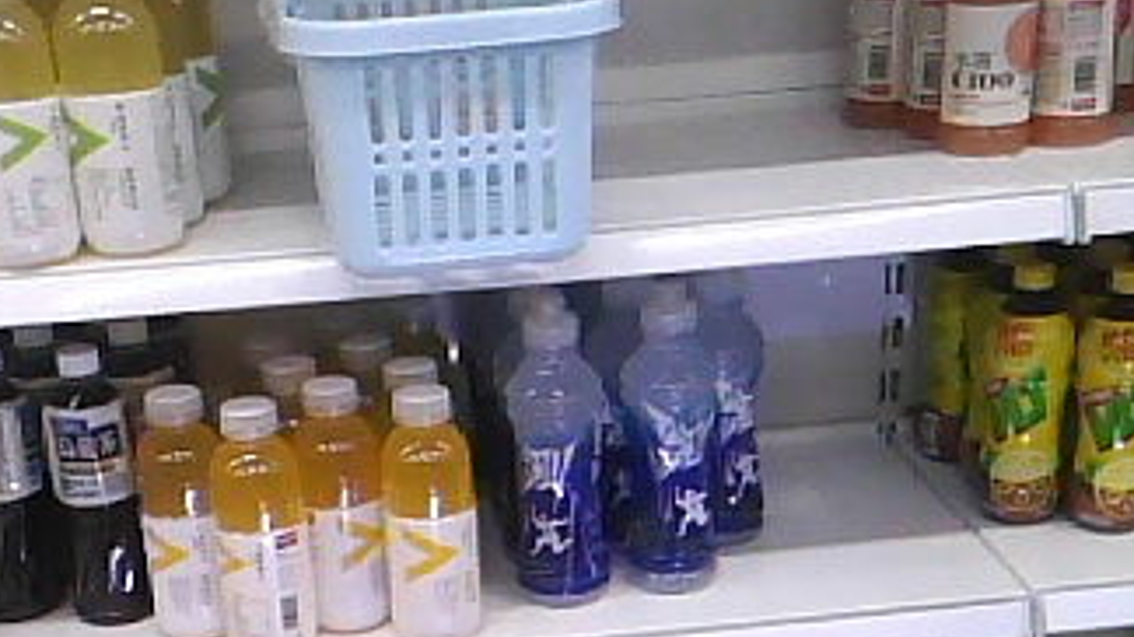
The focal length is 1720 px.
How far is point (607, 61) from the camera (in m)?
1.413
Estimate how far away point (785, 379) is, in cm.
156.0
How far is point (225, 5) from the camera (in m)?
1.369
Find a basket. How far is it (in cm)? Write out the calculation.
Location: (449, 96)
Endpoints: (304, 110), (594, 94)
Size in pixels = √((594 − 304)² + (110 − 94)²) = 290 px
Physical size ≈ 16.8 cm
Depth = focal length × physical size / size in pixels = 1720 × 16.8 / 290 = 99.6 cm
